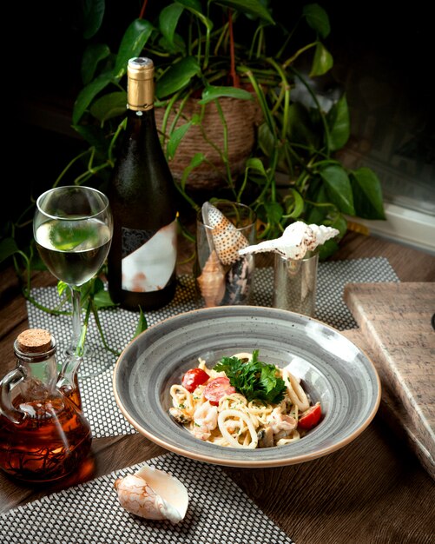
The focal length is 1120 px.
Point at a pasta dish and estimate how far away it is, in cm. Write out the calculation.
Position in the image: (242, 403)
Edge pixels: (171, 394), (320, 412)
Apparent size = sqrt((320 - 171)^2 + (412 - 394)^2) = 150 px
Physical size ≈ 15.0 cm
Distance = focal length * physical size / apparent size = 1120 * 15.0 / 150 = 112.0 cm
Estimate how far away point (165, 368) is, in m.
1.166
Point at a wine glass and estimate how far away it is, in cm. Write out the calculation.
Position in the image: (75, 248)
Edge pixels: (69, 185), (83, 376)
Apparent size = sqrt((83 - 69)^2 + (376 - 185)^2) = 192 px
Physical size ≈ 19.5 cm
Distance = focal length * physical size / apparent size = 1120 * 19.5 / 192 = 113.8 cm
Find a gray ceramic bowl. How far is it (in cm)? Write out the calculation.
Position in the image: (278, 348)
Edge pixels: (116, 371), (379, 387)
Apparent size = sqrt((379 - 116)^2 + (387 - 371)^2) = 263 px
Physical size ≈ 27.3 cm
Distance = focal length * physical size / apparent size = 1120 * 27.3 / 263 = 116.3 cm
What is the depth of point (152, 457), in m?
1.112
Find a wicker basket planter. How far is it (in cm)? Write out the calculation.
Position in the image: (214, 139)
Edge pixels: (174, 175), (256, 102)
Apparent size = sqrt((256 - 174)^2 + (175 - 102)^2) = 110 px
Physical size ≈ 14.2 cm
Distance = focal length * physical size / apparent size = 1120 * 14.2 / 110 = 144.6 cm
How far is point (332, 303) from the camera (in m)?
1.355
